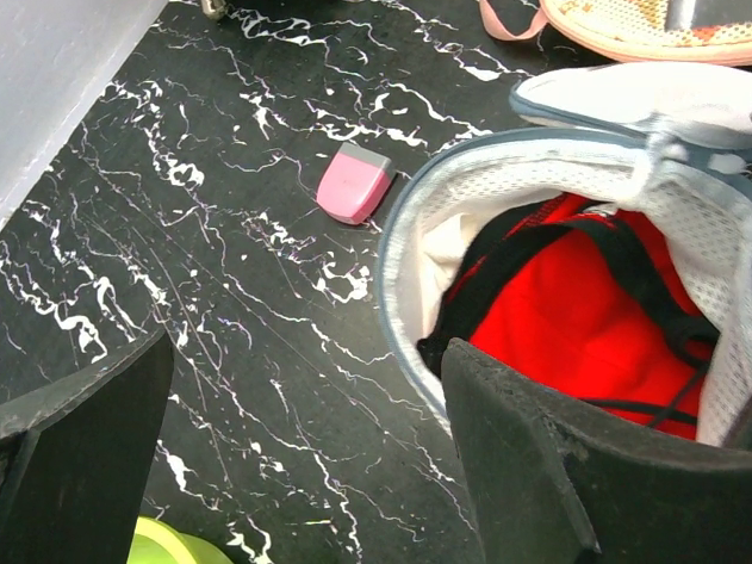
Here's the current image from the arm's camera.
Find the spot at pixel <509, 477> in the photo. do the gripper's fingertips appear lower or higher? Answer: Higher.
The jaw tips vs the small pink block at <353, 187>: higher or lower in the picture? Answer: Lower.
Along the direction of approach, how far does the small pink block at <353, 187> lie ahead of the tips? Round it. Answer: 21 cm.
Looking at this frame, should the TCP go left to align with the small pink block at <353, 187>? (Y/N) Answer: N.
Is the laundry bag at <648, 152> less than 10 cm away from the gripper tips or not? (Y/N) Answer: N.
